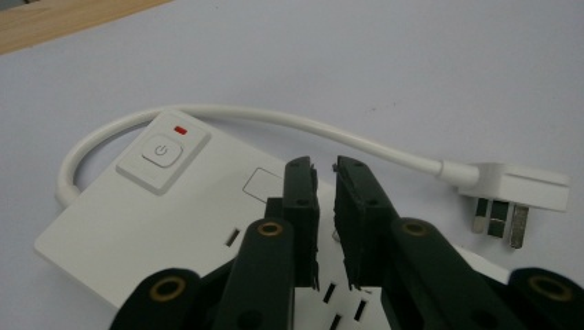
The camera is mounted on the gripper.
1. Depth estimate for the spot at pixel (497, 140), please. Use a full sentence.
The spot at pixel (497, 140) lies at roughly 0.180 m from the camera.
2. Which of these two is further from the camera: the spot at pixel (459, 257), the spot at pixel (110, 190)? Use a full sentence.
Between the spot at pixel (459, 257) and the spot at pixel (110, 190), the one lying at greater depth is the spot at pixel (110, 190).
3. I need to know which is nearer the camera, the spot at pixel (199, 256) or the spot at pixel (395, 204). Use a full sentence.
Of the spot at pixel (199, 256) and the spot at pixel (395, 204), the one in front from the camera's view is the spot at pixel (199, 256).
